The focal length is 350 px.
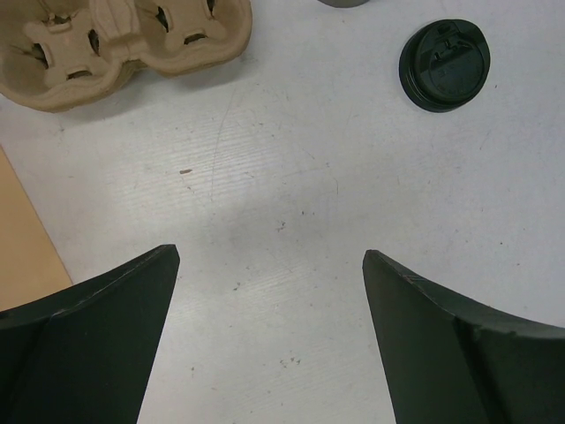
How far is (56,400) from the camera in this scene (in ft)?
0.242

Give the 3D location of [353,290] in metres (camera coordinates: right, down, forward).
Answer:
(0.080, 0.081, 0.381)

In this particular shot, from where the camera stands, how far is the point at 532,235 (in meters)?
0.400

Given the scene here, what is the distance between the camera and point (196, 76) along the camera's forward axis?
1.128 feet

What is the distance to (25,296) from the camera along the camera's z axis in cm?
34.1

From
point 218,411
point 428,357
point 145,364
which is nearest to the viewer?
point 428,357

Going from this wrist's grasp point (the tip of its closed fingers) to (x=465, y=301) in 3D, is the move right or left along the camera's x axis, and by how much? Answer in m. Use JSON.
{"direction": "right", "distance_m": 0.051}

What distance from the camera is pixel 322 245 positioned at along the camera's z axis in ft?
1.224

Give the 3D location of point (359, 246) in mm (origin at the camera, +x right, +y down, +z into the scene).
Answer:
(86, 33, 378)

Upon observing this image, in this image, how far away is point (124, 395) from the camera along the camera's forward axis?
10.2 centimetres

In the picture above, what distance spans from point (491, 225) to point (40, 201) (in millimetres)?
481

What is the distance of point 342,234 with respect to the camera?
0.374 meters

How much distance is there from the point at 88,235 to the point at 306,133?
0.244 metres

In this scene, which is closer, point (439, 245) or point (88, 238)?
point (88, 238)

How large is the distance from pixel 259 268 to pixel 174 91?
19.9 cm

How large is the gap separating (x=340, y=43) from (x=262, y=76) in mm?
88

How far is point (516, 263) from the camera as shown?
1.314ft

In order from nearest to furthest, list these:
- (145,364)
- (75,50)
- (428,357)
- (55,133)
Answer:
1. (428,357)
2. (145,364)
3. (75,50)
4. (55,133)

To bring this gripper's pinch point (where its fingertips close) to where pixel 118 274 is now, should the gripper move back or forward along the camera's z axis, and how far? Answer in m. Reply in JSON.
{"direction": "back", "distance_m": 0.043}

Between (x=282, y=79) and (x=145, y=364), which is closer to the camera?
(x=145, y=364)

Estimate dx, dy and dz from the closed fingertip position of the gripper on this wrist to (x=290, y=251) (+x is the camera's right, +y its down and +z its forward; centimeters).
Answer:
(1.6, 2.0, 22.0)

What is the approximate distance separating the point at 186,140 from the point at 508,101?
0.353m

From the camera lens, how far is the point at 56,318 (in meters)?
0.073

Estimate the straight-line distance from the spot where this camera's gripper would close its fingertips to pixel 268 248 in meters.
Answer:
0.218

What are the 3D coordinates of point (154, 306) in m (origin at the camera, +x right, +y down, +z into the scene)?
(-0.046, 0.033, 0.126)

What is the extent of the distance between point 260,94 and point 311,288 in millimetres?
209
